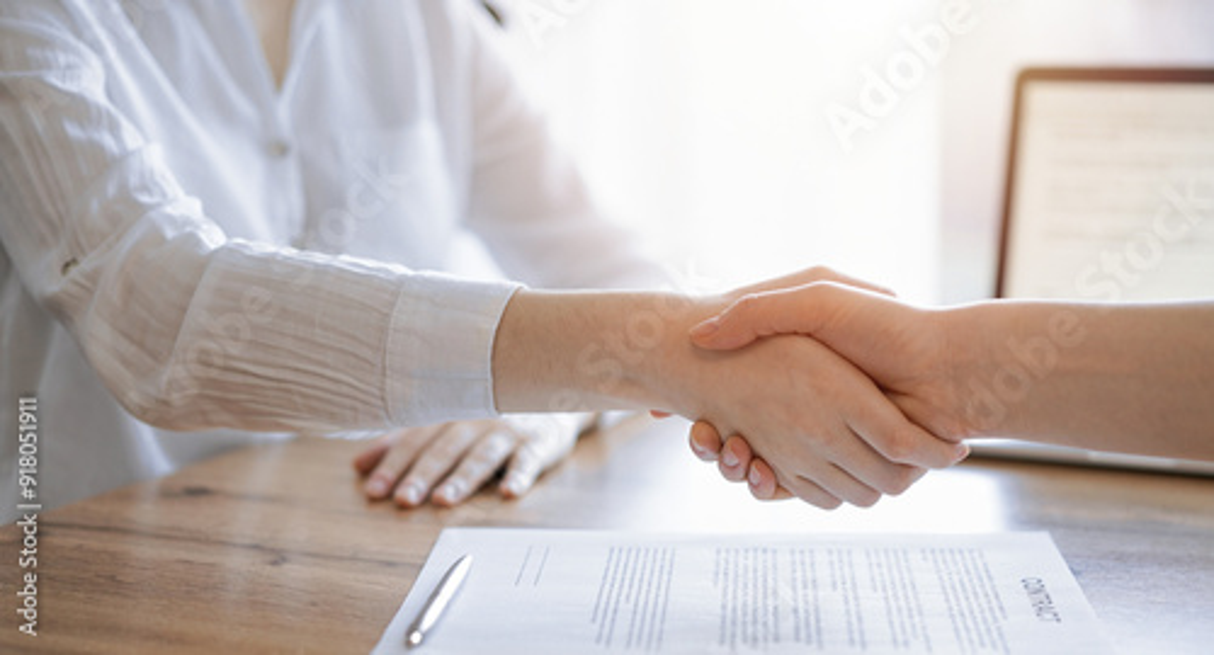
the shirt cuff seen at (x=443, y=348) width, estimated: 6.0 cm
